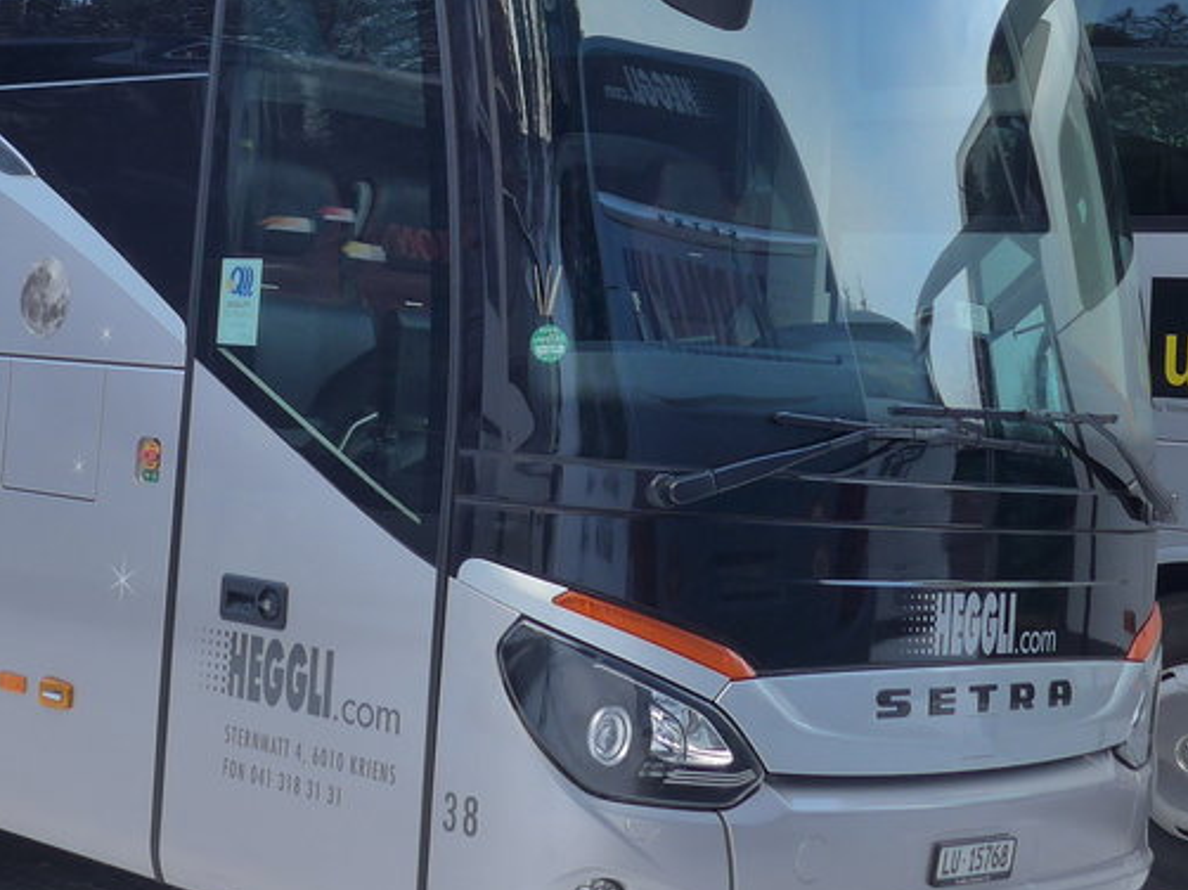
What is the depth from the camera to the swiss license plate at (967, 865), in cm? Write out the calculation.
Edges: (930, 867), (1016, 856)
True span parallel to the image plane ≈ 20.1 cm
Span in the image = √((1016 - 930)² + (867 - 856)²) = 87 px
Focal length ≈ 2380 px
Distance = focal length · true span / span in the image = 2380 · 20.1 / 87 = 549.9 cm
